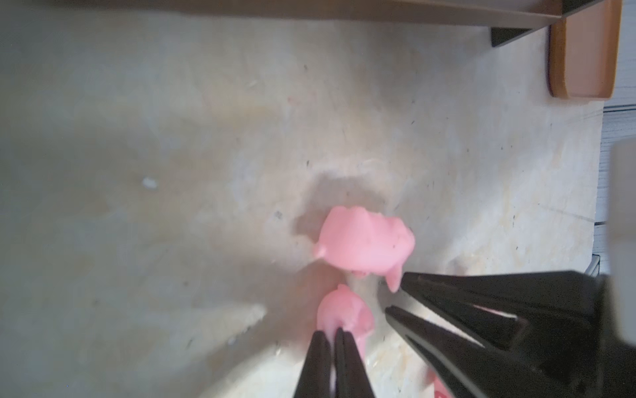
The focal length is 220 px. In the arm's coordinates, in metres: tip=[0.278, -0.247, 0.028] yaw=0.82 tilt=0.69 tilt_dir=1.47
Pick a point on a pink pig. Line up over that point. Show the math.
Pink pig: pixel (365, 242)
Going straight down, the gripper lands at: (306, 317)
Gap right in the image ≈ 0.011 m
Gap up in the image ≈ 0.038 m
Image right, in the arm's axes = (cos(yaw), sin(yaw)) = (cos(0.82), sin(0.82)) = (0.682, 0.731)
Image up, in the arm's axes = (-sin(yaw), cos(yaw)) = (-0.731, 0.682)
Move = gap right × image right + gap up × image up = 0.011 × (0.682, 0.731) + 0.038 × (-0.731, 0.682) = (-0.020, 0.034) m
New position = tip + move = (0.278, -0.247) + (-0.020, 0.034) = (0.258, -0.213) m
Distance to move = √((-0.020)² + 0.034²) = 0.039 m
Lined up before the move (within 0.02 m)? 0.039 ≥ 0.02, so no
